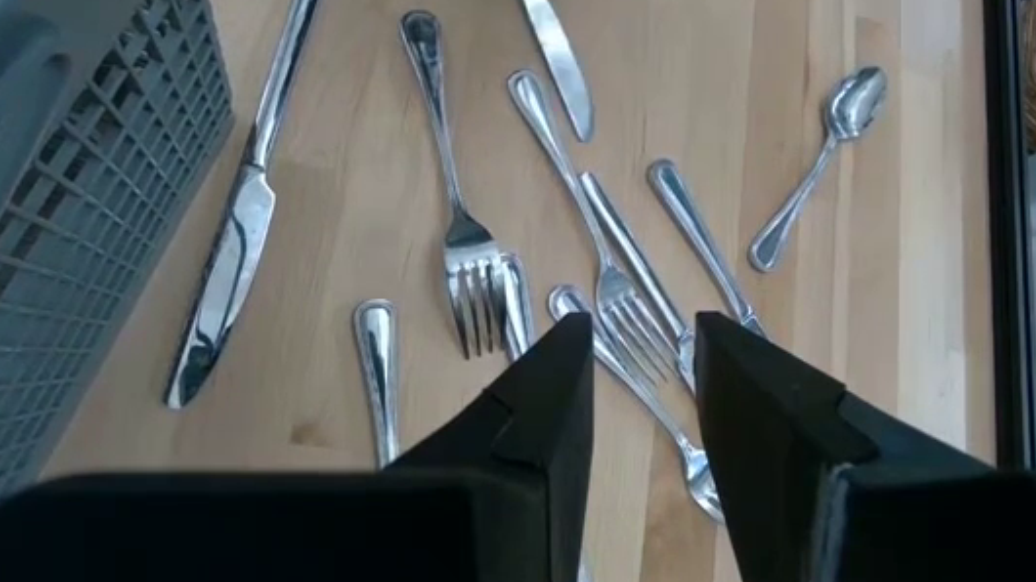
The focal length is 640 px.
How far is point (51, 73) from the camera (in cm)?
13.2
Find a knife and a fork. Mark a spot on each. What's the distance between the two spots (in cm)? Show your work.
Knife: at (253, 202), depth ~ 29.6 cm
Fork: at (474, 256), depth ~ 31.3 cm
Difference in the image plane ~ 10.4 cm
Depth difference = 31.3 - 29.6 = 1.7 cm
Straight-line distance = sqrt(difference in the image plane**2 + depth difference**2) = sqrt(10.4**2 + 1.7**2) = 10.5 cm
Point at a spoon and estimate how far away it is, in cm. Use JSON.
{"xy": [851, 106], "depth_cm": 44.7}
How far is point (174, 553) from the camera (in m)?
0.035
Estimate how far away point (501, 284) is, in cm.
33.4
